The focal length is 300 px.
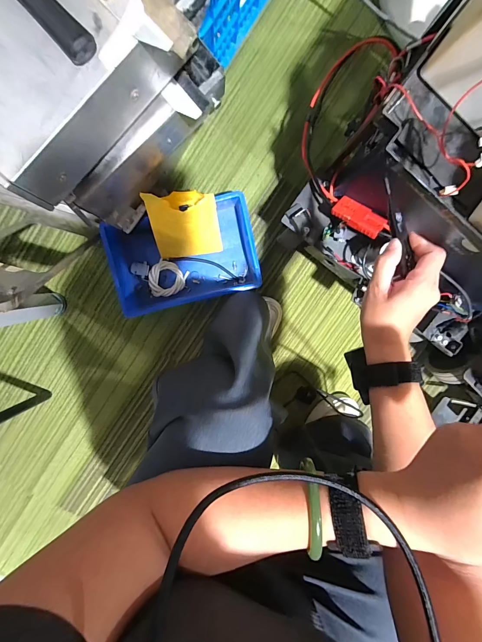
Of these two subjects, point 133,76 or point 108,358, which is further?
point 108,358

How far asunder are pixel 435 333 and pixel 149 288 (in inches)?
24.14

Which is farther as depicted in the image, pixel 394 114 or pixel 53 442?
pixel 53 442

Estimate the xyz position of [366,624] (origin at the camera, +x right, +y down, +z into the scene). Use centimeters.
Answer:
(13.5, 32.7, 32.0)

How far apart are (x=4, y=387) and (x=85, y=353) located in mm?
225

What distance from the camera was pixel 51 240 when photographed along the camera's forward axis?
0.69 meters

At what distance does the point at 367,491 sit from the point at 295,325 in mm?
549

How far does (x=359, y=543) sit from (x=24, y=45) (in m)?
0.48

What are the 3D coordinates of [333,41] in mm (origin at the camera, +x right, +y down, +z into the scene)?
(204, -619, 656)

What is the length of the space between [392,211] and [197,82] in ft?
0.97

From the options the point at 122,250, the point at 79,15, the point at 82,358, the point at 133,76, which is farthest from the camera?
the point at 82,358

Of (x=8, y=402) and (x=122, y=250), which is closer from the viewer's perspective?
(x=122, y=250)

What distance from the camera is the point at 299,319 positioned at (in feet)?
2.44

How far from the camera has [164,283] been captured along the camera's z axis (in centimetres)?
69.3

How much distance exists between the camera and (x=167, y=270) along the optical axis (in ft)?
2.29

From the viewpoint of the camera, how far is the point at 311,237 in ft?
1.76

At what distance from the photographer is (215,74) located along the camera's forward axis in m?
0.38

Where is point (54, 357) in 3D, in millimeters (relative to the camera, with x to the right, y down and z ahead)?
(-456, 90, 726)

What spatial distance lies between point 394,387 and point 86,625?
0.950 ft

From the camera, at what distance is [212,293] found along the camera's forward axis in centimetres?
65.0

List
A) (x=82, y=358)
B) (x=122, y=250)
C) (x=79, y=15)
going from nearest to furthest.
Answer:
(x=79, y=15)
(x=122, y=250)
(x=82, y=358)

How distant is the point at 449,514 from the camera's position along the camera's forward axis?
17.9cm

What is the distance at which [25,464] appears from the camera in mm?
775
